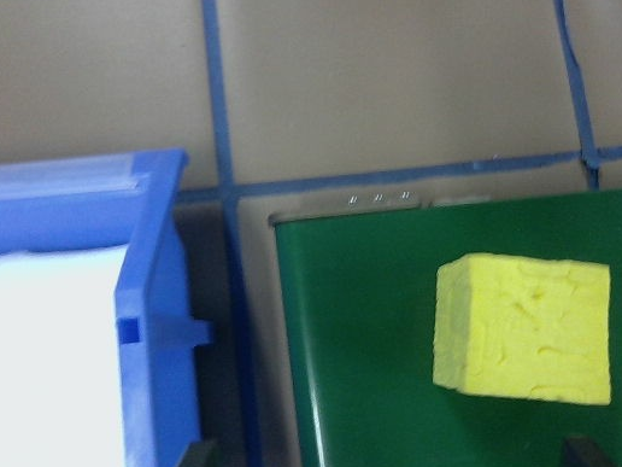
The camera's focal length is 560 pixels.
3D distance between point (265, 193) and point (206, 91) ... 8.3 cm.
point (427, 336) depth from viewpoint ... 29.2 cm.
closer: point (265, 193) or point (409, 342) ... Point (409, 342).
camera range to point (559, 239) ... 29.5 cm.
lens-to-point (347, 179) distance ... 37.4 cm.
point (145, 48) depth estimate ... 39.6 cm.
